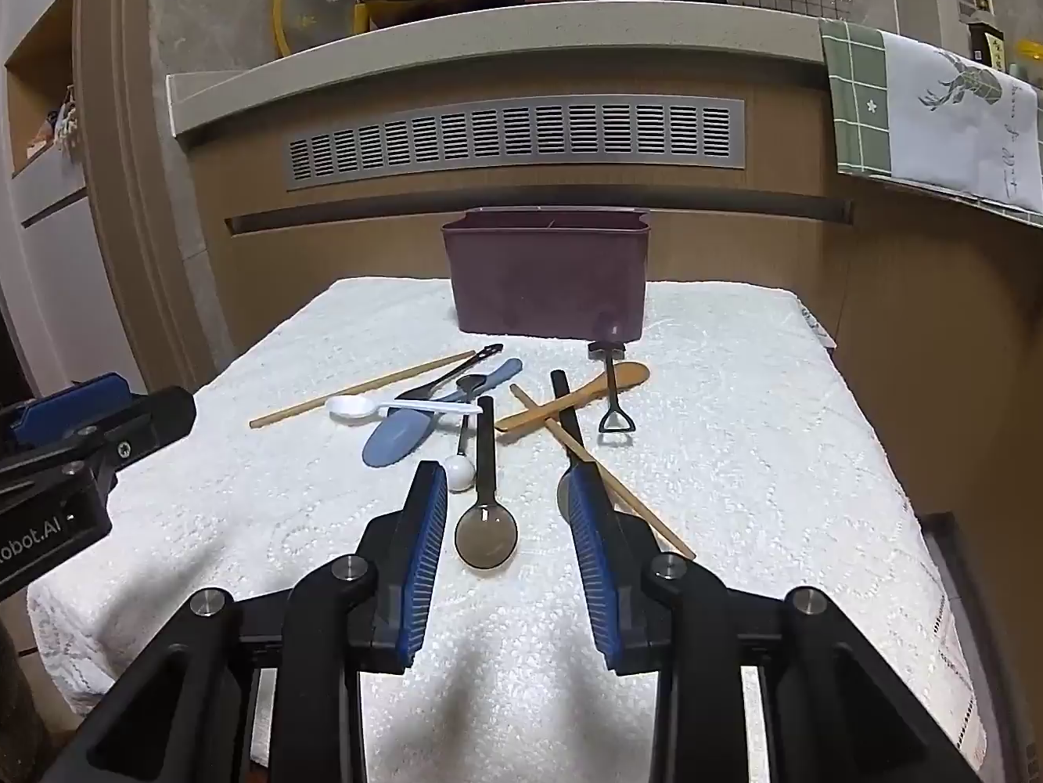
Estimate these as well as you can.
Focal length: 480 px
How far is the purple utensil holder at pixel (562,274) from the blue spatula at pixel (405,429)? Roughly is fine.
20 centimeters
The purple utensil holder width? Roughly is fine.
18 centimeters
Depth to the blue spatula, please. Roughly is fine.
32 centimeters
